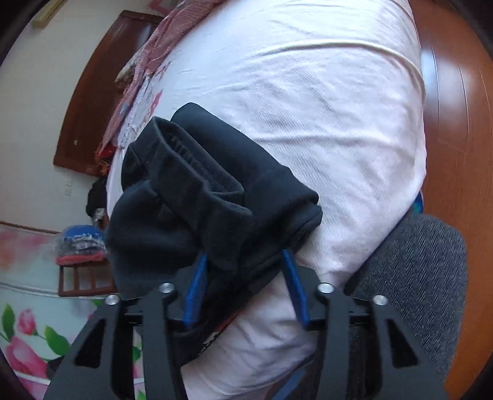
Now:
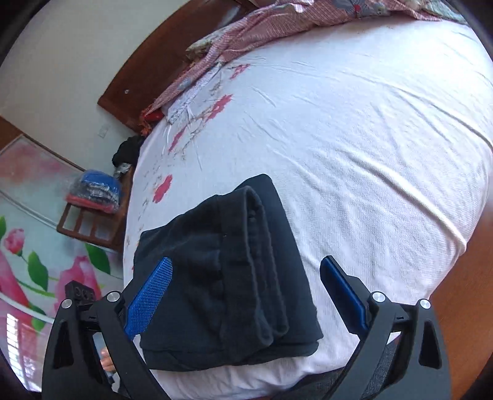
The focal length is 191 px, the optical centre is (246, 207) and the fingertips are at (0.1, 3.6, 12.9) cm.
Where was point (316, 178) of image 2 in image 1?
[239, 83]
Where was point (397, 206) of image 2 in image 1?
[316, 55]
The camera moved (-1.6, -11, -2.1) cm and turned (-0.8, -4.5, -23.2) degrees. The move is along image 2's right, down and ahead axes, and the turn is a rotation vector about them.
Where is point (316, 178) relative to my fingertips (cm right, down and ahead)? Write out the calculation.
Same point in image 1: (239, 83)
Lens distortion: too large to triangulate
Estimated depth ≈ 21.9 cm
Right of the camera ≈ 8.4 cm
Down from the camera ≈ -3.4 cm
From the fingertips = (right, down, depth) - fingertips = (8.4, -3.4, 21.9) - (0.1, 3.6, 12.9) = (8.3, -7.0, 9.0) cm
Between the fingers? no
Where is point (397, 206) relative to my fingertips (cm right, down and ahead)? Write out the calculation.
Same point in image 1: (316, 55)
Lens distortion: too large to triangulate
Estimated depth ≈ 14.6 cm
Right of the camera ≈ 14.9 cm
Down from the camera ≈ -0.1 cm
From the fingertips = (right, down, depth) - fingertips = (14.9, -0.1, 14.6) - (0.1, 3.6, 12.9) = (14.8, -3.7, 1.7) cm
Between the fingers? no
